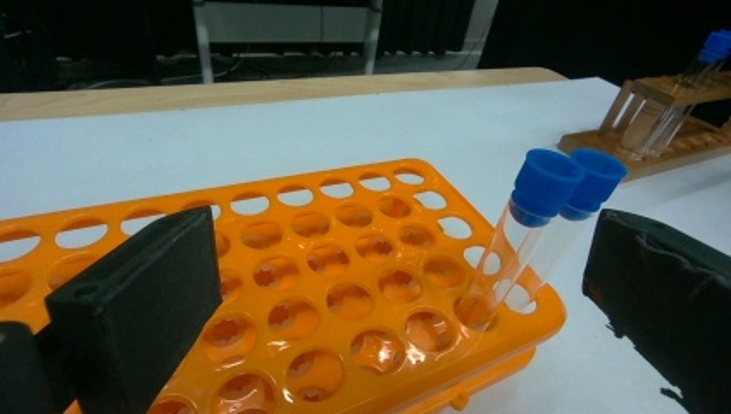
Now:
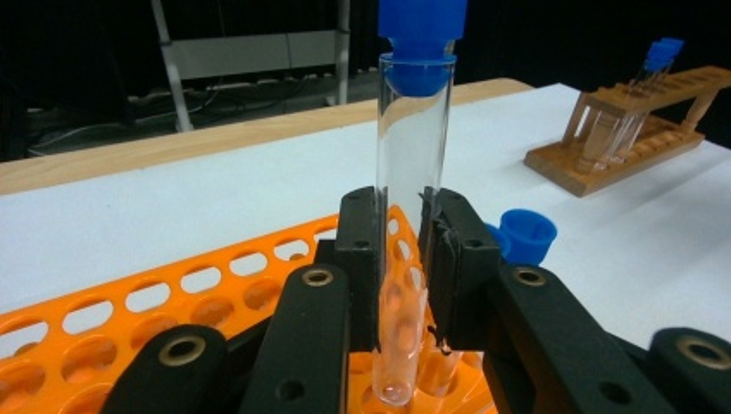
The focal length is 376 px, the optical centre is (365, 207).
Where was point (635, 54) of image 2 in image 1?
[675, 59]
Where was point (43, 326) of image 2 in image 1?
[103, 227]
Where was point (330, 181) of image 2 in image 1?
[365, 142]
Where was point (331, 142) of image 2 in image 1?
[367, 106]
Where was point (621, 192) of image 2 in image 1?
[654, 185]
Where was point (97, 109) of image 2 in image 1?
[125, 63]
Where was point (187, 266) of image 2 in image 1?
[235, 190]
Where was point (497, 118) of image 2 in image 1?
[533, 102]
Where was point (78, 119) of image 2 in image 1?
[105, 72]
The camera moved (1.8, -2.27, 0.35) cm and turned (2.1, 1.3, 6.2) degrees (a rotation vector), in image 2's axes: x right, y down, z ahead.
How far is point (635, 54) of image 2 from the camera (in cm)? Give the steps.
In image 1: (675, 59)
Lens distortion: small
With the camera's turn undone = (675, 59) rotated by (-2.1, -1.3, -6.2) degrees = (640, 46)
Parallax in y = 46 - 54 = -8 px, too small to triangulate
Estimated depth ≈ 98.0 cm
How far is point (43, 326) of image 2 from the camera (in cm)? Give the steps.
In image 1: (103, 227)
Lens distortion: small
With the camera's turn undone = (103, 227) rotated by (-2.1, -1.3, -6.2) degrees = (94, 271)
Parallax in y = 271 - 326 = -55 px
Pixels from centre = 271 - 207 = 64 px
Depth = (focal length · move down - pixels from centre · move ahead) / parallax = (376 · (-2.27) - 64 · 0.35) / (-55) = (-853.52 - 22.4) / (-55) = -875.92 / (-55) = 15.9 cm
